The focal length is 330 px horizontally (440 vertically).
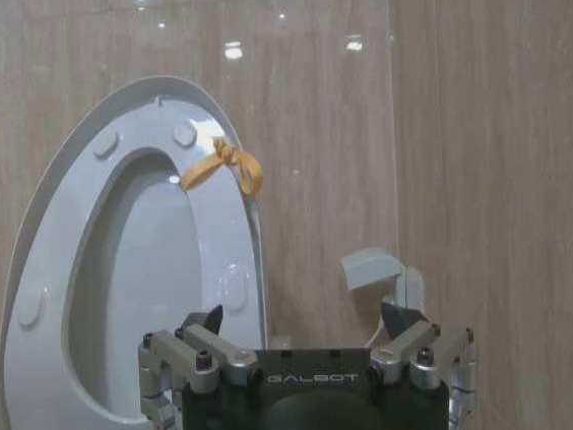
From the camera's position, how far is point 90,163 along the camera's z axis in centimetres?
53.1

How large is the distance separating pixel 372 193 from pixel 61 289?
2.029 feet

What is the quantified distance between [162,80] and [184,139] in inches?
4.54

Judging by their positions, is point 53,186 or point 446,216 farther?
point 446,216

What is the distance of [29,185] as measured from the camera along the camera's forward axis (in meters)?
0.820

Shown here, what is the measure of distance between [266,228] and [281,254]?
60 millimetres

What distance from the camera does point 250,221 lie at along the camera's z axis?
0.492m

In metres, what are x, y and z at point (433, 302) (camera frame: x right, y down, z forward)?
(0.290, 0.130, 0.645)

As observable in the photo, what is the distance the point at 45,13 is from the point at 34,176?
31.5cm

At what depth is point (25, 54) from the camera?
0.839 m

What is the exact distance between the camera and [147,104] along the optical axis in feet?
1.858

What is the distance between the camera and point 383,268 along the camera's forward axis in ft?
2.088

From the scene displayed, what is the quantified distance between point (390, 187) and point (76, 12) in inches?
33.63

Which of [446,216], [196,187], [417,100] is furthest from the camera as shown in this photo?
[417,100]

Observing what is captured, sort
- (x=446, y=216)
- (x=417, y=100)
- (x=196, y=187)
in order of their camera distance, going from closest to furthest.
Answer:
1. (x=196, y=187)
2. (x=446, y=216)
3. (x=417, y=100)

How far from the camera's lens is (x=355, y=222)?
77.4 cm

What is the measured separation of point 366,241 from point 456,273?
22.0cm

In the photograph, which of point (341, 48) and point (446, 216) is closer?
point (446, 216)

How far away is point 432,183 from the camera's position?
0.680 meters

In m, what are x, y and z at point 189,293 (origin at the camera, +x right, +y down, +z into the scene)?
(-0.152, 0.092, 0.517)

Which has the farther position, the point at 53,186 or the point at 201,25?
the point at 201,25

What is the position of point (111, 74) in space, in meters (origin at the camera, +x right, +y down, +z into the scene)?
(-0.439, -0.264, 0.826)

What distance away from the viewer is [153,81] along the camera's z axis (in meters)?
0.577
